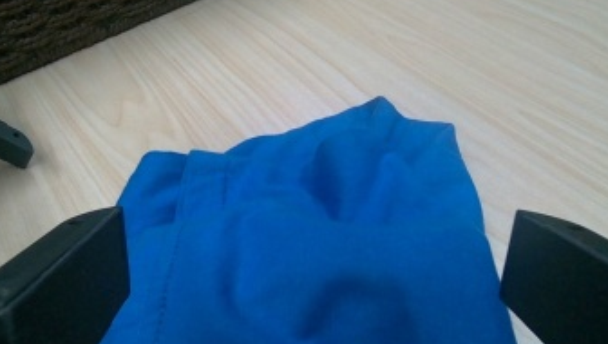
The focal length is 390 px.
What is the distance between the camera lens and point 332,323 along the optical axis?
12.3 centimetres

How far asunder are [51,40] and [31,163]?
0.315ft

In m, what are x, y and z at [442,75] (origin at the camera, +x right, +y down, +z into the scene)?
(0.086, -0.060, 0.255)

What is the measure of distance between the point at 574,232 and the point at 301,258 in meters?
0.07

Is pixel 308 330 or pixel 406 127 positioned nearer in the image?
pixel 308 330

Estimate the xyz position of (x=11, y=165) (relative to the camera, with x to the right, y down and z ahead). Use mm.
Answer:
(-167, -4, 212)

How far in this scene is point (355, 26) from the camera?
0.29 meters

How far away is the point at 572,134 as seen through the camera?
8.79 inches

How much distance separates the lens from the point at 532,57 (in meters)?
0.27

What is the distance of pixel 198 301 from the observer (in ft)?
0.39

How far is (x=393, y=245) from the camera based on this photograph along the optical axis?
128mm

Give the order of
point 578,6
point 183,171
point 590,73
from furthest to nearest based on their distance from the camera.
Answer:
point 578,6 → point 590,73 → point 183,171

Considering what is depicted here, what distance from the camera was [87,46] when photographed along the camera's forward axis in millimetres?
277

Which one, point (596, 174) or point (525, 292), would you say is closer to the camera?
point (525, 292)

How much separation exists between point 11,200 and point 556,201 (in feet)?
0.91

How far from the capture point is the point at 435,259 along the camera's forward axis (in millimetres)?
127

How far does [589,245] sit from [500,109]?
0.609ft

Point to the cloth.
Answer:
(326, 281)
